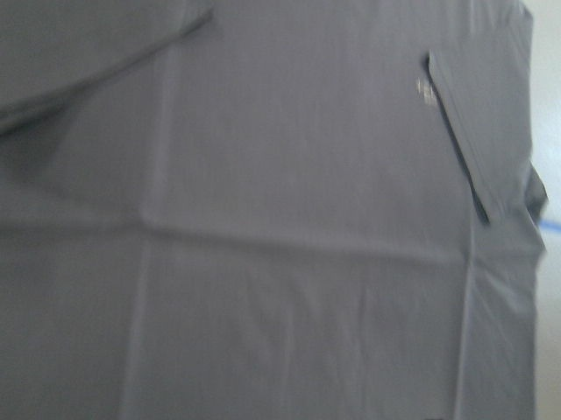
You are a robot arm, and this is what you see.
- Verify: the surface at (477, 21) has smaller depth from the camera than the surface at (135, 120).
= No.
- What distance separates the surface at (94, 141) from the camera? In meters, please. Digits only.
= 0.239
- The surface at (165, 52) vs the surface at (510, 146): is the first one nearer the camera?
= Yes.
